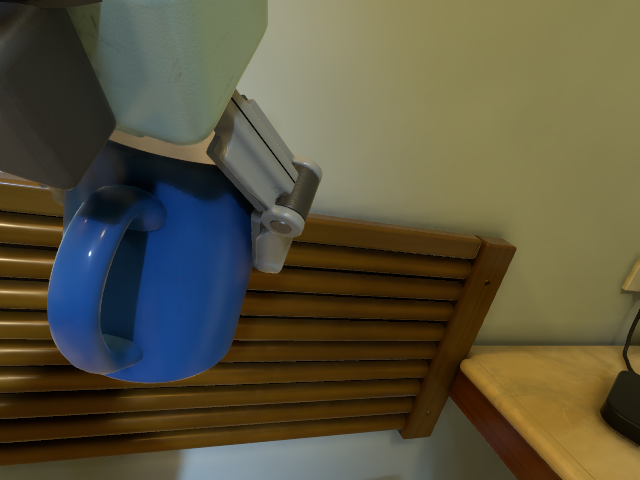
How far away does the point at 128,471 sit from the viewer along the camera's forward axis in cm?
54.9

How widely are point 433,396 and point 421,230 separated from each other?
26.0 cm

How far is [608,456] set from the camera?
509 millimetres

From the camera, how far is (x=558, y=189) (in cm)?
59.6

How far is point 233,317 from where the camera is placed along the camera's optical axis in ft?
0.66

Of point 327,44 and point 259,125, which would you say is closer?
point 259,125

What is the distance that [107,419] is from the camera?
19.18 inches

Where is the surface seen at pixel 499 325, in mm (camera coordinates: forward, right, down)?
(675, 263, 125)

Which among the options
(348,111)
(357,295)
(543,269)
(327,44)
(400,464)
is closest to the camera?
(327,44)

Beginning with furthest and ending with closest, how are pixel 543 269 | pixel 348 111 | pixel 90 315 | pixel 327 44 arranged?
pixel 543 269
pixel 348 111
pixel 327 44
pixel 90 315

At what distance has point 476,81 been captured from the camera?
48.5cm

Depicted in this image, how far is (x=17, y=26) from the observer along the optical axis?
7.2 centimetres

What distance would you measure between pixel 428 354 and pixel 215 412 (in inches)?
11.09

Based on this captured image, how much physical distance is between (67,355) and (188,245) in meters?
0.05

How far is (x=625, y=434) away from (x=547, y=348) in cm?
18.2

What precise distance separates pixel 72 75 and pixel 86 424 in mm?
491

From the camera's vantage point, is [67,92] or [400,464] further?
[400,464]

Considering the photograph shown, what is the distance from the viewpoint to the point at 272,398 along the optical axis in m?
0.55

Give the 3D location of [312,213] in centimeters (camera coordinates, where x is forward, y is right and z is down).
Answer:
(48.0, -0.8, -2.8)

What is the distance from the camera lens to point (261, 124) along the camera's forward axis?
0.14 metres

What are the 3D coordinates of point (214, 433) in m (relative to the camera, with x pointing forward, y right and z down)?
(0.548, -0.126, 0.230)

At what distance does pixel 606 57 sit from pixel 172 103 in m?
0.59

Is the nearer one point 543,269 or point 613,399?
point 613,399
